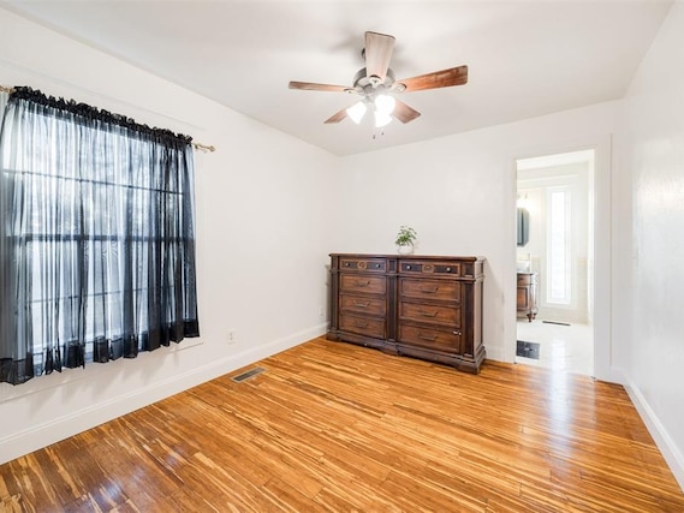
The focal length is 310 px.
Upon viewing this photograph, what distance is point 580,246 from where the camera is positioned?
5167mm

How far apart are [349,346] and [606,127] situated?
330cm

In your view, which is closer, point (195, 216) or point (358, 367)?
point (195, 216)

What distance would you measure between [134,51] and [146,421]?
99.3 inches

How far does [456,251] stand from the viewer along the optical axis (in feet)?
11.8

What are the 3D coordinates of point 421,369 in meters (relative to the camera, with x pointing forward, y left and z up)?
(3.05, -0.77, -1.11)

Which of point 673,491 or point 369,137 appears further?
point 369,137

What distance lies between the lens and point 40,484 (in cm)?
148

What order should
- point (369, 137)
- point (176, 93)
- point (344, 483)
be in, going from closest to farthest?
point (344, 483)
point (176, 93)
point (369, 137)

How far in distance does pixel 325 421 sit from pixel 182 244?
1717mm

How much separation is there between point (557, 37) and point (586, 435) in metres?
2.49

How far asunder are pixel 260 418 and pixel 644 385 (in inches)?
106

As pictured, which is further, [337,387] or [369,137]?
[369,137]

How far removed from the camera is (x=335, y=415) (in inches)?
86.3

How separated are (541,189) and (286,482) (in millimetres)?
5890

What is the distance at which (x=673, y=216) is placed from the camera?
5.74 feet

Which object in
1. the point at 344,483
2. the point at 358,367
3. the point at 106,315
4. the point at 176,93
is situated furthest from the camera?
the point at 358,367

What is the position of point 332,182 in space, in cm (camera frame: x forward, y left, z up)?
(434, 15, 105)

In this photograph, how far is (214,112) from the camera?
2722mm

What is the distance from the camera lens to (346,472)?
1.64 m

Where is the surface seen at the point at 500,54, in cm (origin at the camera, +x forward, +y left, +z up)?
(210, -105, 135)

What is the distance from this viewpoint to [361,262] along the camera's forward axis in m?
3.73

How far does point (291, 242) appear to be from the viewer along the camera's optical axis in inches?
143
